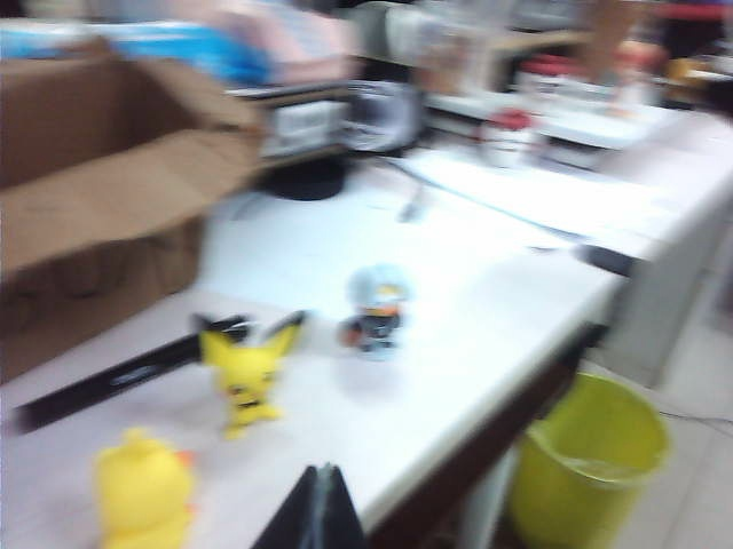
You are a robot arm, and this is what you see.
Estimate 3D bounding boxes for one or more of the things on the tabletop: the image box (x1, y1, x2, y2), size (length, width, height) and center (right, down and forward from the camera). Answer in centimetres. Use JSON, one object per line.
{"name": "yellow pikachu figurine", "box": [200, 311, 306, 439], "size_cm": [5.6, 2.2, 6.0], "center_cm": [-5.7, 5.8, 28.9]}

